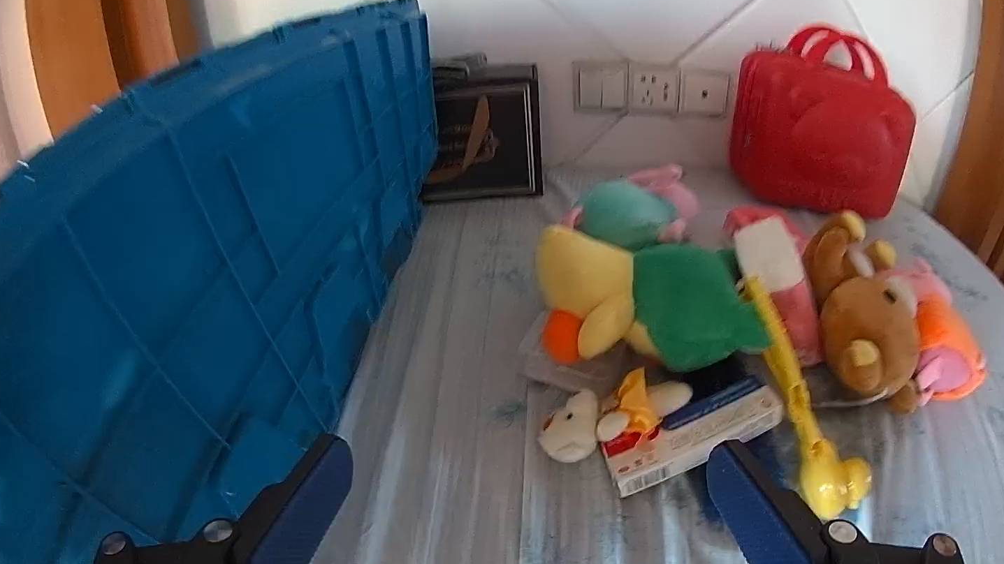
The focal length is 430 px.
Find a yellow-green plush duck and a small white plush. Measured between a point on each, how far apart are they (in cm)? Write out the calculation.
Yellow-green plush duck: at (638, 306), depth ≈ 30.9 cm
Small white plush: at (572, 435), depth ≈ 29.6 cm
Gap across the image ≈ 10.4 cm
Depth gap = 30.9 - 29.6 = 1.3 cm
Straight-line distance = √(gap across the image² + depth gap²) = √(10.4² + 1.3²) = 10.5 cm
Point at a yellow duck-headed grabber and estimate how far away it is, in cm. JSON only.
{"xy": [806, 403], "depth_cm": 24.9}
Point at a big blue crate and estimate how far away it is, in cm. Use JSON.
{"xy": [177, 299], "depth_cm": 14.2}
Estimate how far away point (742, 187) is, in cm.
61.0
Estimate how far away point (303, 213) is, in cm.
24.4
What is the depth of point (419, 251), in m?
0.52
